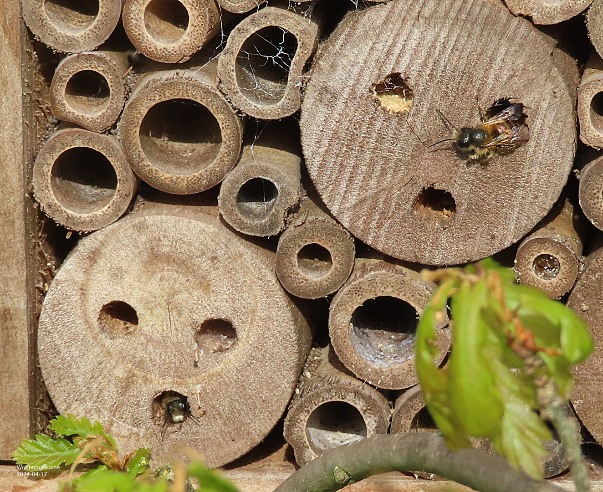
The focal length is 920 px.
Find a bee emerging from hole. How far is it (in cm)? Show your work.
Location: (491, 131)
Opposite edges: (429, 146), (524, 119)
Apparent size = √((524 - 429)² + (146 - 119)²) = 99 px
Physical size ≈ 1.5 cm
Depth = focal length · physical size / apparent size = 920 · 1.5 / 99 = 13.9 cm
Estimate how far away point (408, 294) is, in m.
0.149
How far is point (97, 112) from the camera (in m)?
0.154
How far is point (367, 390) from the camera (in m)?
0.155
